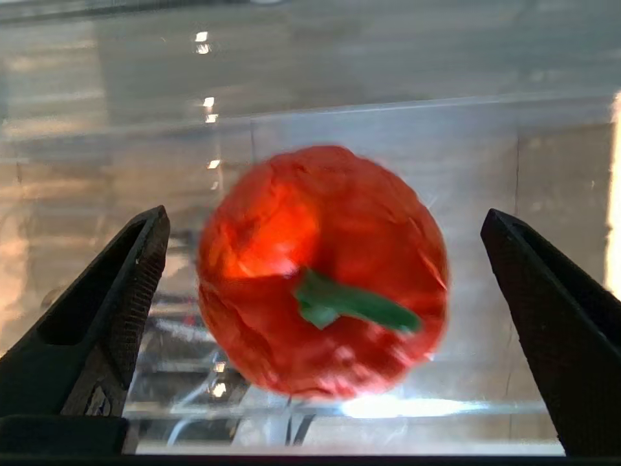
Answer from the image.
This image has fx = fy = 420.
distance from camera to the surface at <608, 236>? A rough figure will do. It's about 104 cm away.
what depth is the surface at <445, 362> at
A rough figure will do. That's 110 cm.
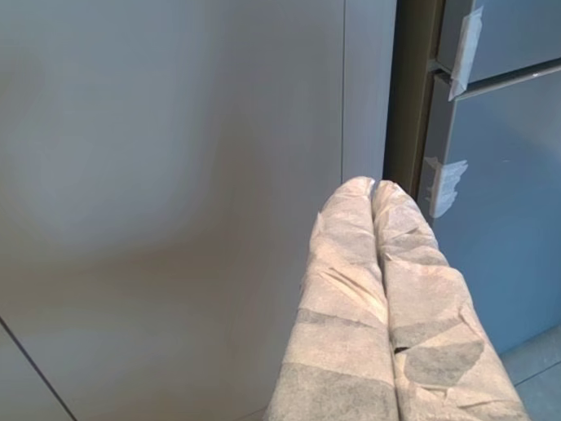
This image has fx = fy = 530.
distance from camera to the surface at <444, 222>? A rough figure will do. It's about 76 cm away.
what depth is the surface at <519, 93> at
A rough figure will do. That's 65 cm.
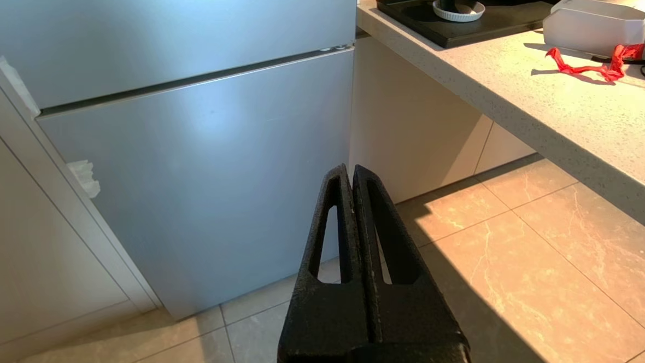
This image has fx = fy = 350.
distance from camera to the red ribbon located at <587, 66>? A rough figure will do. It's about 57 cm away.
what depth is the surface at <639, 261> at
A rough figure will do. That's 140 cm.
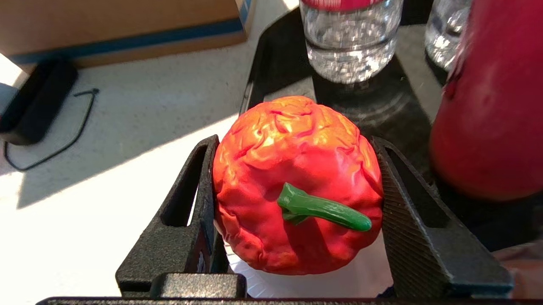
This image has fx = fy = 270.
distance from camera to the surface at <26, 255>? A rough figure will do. It's about 22 cm away.
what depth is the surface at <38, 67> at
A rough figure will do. That's 32 cm.
